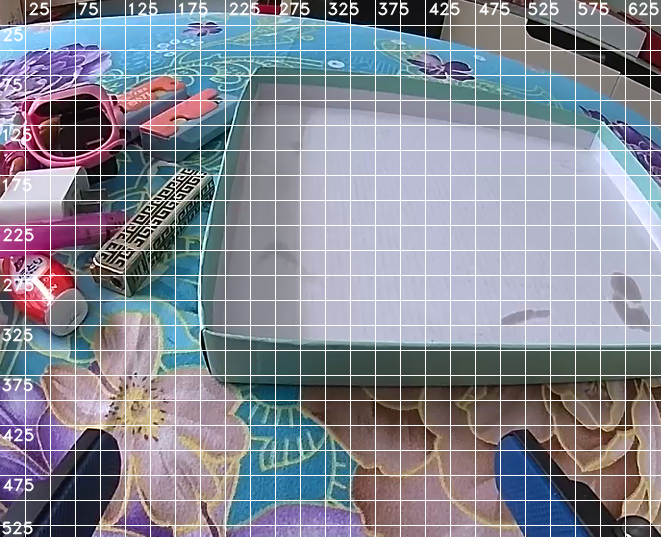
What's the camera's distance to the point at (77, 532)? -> Looks like 2.7 inches.
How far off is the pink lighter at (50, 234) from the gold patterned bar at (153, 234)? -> Straight line: 2.0 inches.
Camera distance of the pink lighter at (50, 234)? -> Somewhere near 7.0 inches.
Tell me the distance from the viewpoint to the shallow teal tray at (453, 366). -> Its depth is about 6.3 inches.
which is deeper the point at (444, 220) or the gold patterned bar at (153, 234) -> The farther one is the point at (444, 220).
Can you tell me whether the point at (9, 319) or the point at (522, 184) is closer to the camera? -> The point at (9, 319), it seems.
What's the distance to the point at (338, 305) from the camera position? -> The point at (338, 305) sits about 7.7 inches away.
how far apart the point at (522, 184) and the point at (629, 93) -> About 57.3 inches, straight-line.
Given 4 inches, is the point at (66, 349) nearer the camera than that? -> No
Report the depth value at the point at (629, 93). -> I'd estimate 48.9 inches.
